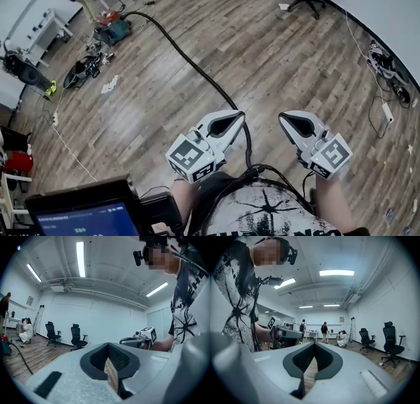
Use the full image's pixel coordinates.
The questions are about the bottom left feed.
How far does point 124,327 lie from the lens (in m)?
2.700

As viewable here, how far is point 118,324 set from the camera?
265.7 cm

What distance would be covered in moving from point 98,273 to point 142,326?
4.267 m

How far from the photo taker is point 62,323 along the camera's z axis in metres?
2.014

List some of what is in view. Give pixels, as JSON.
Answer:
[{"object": "hose", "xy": [21, 355]}]

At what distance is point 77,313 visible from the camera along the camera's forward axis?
7.476 feet

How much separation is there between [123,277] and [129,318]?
233.2 cm

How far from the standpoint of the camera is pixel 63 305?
7.093ft

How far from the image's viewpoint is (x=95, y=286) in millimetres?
2462

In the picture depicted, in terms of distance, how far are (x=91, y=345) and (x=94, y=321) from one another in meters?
1.152

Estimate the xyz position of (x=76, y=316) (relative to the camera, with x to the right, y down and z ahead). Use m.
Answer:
(-1.493, -0.108, 2.247)

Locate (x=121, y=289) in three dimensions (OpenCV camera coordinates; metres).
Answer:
(0.803, -1.628, 2.453)

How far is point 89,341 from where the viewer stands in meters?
2.188

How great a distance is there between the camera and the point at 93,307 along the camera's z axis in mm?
2516

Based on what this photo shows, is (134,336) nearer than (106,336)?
Yes

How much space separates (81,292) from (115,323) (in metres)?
2.368

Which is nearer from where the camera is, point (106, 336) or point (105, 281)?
point (105, 281)

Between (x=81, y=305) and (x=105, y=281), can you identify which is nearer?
(x=105, y=281)
